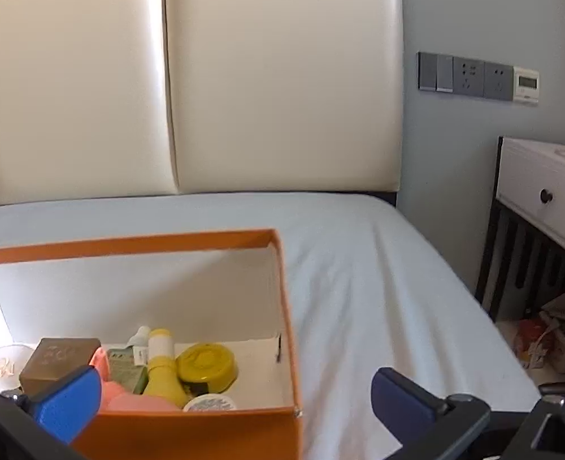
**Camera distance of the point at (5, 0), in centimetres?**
66.7 cm

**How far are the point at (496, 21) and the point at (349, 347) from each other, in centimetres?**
85.2 cm

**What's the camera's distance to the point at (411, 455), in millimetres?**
65 mm

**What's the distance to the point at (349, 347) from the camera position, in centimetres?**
37.9 cm

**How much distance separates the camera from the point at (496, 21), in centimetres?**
80.4 cm

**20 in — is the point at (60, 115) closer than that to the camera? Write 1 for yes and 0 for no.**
0

